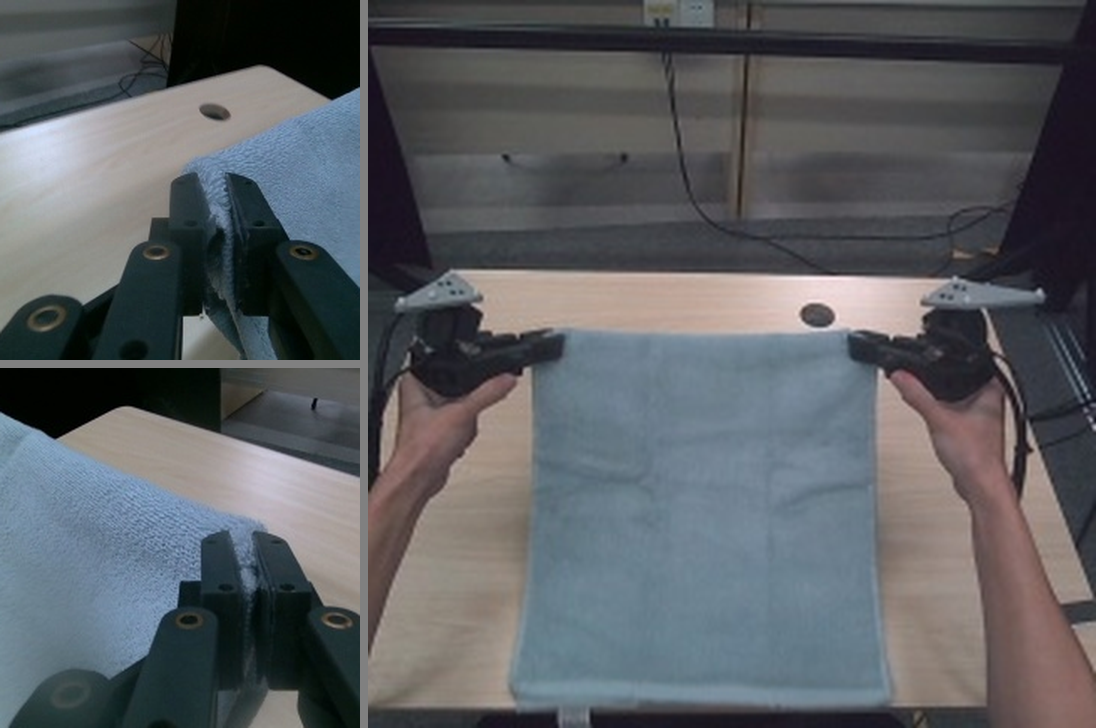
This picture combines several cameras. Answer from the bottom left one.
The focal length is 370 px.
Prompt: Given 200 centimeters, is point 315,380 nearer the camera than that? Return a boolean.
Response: True

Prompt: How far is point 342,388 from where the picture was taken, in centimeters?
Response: 131.0 centimeters

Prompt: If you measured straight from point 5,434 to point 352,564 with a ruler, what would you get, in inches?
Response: 11.9 inches

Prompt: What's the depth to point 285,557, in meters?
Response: 0.091 meters

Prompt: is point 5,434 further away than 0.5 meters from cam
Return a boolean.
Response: False

